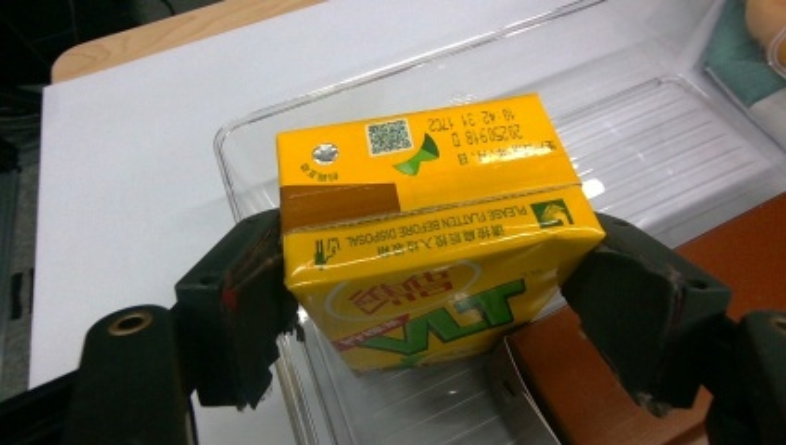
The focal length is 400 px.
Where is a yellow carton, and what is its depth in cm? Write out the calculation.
Pixel: (440, 227)
Endpoints: (286, 258), (592, 212)
Span in pixels = √((592 - 286)² + (258 - 212)²) = 309 px
Real span ≈ 5.1 cm
Depth = focal length · real span / span in pixels = 400 · 5.1 / 309 = 6.6 cm
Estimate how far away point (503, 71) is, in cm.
26.1
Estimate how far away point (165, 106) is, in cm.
26.5
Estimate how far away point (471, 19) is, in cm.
28.8
